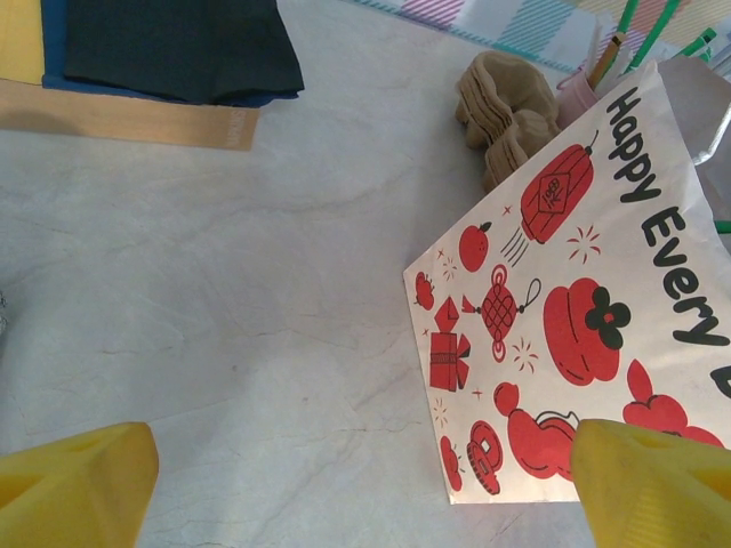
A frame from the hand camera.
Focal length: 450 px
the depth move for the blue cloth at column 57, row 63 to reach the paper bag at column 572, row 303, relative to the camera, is closer
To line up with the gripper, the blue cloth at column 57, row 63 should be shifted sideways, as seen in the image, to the right.
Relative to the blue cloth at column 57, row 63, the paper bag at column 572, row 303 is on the right in the image.
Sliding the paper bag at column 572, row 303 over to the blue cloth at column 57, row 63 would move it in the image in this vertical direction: up.
